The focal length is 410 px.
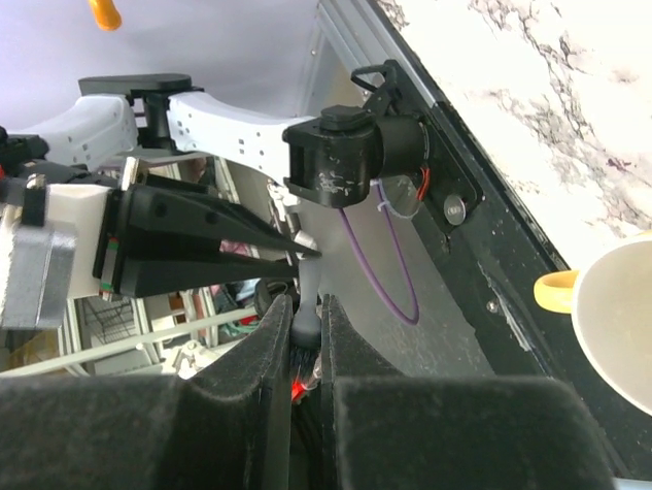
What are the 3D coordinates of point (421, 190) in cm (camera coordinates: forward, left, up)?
(43.7, -10.4, 5.9)

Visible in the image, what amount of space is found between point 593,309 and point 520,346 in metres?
0.189

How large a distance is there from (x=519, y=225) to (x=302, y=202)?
1.658 ft

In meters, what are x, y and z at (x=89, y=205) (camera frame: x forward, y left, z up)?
(0.203, 0.119, 0.020)

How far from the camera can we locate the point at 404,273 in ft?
1.651

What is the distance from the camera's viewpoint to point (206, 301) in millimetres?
1973

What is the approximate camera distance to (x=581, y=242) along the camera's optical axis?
294mm

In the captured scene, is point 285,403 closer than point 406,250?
Yes

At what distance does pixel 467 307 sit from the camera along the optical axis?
42.2 centimetres

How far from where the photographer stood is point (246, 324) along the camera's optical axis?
6.879ft

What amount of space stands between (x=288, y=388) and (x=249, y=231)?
0.542ft

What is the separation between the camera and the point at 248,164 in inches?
16.54

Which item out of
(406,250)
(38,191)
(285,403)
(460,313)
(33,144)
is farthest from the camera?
(406,250)

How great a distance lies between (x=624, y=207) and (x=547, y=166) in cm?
6.4

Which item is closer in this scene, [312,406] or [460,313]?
[460,313]

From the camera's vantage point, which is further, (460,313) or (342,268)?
(342,268)

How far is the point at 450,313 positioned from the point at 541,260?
0.139m

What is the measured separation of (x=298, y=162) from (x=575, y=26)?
230 mm

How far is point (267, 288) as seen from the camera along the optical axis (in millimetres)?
1754

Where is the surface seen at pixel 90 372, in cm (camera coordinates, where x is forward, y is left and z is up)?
(186.4, 110.0, -59.5)

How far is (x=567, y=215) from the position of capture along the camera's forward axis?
0.987 feet

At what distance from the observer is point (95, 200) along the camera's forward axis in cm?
20.5

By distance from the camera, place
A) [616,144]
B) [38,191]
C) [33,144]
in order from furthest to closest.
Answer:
[33,144], [616,144], [38,191]
